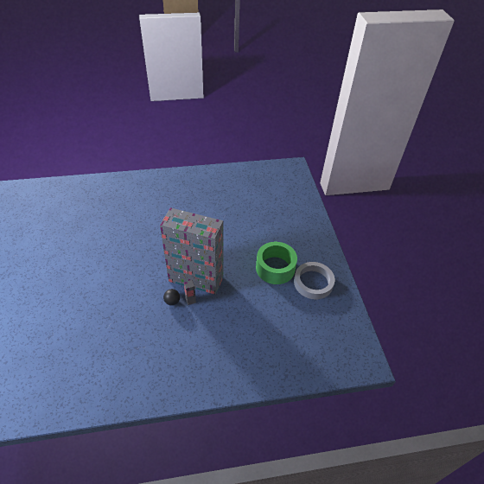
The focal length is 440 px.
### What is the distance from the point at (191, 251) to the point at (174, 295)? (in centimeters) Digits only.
12.7

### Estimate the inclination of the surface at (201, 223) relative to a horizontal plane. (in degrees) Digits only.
0

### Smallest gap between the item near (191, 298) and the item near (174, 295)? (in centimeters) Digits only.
1.3

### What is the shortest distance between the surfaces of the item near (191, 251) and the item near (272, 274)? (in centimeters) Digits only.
8.7

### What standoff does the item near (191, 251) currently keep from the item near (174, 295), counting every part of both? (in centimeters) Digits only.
3.3

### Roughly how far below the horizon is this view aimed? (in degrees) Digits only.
49

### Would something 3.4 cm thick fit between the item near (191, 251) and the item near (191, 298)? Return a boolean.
false

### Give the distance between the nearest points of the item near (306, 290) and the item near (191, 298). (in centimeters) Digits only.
25.2

